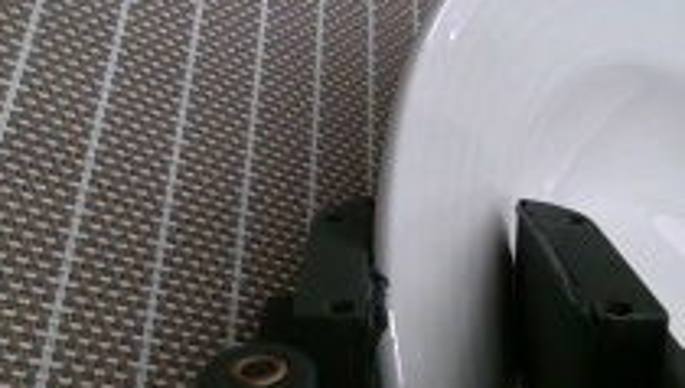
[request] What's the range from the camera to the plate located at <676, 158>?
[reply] Approx. 17.6 cm
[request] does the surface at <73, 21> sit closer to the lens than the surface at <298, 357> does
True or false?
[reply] False
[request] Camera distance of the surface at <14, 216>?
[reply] Approx. 10.1 cm
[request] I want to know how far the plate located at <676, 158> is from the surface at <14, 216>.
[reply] Approx. 15.2 cm
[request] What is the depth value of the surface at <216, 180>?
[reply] Approx. 12.1 cm
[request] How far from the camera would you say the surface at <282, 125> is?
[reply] Approx. 13.4 cm
